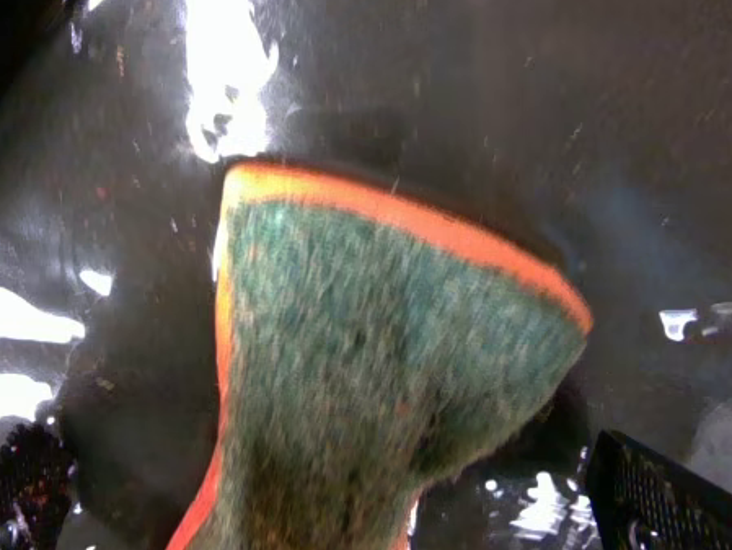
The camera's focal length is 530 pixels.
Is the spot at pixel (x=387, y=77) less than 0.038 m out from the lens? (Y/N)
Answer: N
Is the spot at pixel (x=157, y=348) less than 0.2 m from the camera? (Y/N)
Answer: Y
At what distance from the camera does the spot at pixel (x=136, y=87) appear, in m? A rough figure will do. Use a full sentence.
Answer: From the viewpoint of this photo, the spot at pixel (x=136, y=87) is 0.08 m away.
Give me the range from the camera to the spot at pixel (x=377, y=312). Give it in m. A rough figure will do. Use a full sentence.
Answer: The spot at pixel (x=377, y=312) is at a depth of 0.08 m.
